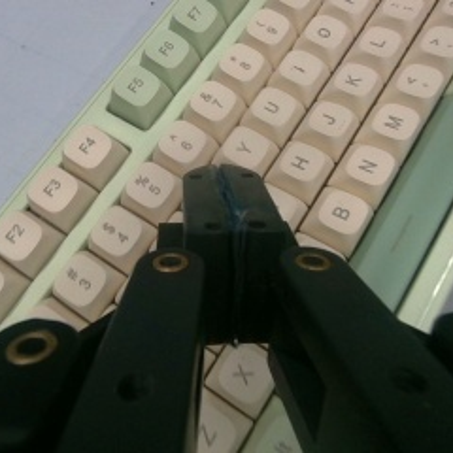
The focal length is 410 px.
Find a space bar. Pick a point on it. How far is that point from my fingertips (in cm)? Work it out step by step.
Where the fingertips would meet: at (214, 209), depth ≈ 10.8 cm
Space bar: at (412, 214), depth ≈ 12.5 cm
Forward = object depth − fingertip depth = 12.5 − 10.8 = 1.7 cm
Right of the fingertips ≈ 6.1 cm
Down from the fingertips ≈ 0.1 cm
Straight-line distance = √(forward² + right² + down²) = √(1.7² + 6.1² + 0.1²) = 6.3 cm
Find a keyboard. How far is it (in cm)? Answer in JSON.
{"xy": [370, 99], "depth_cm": 14.2}
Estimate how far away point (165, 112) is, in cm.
15.2
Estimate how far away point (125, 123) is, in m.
0.153
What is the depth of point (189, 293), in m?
0.070
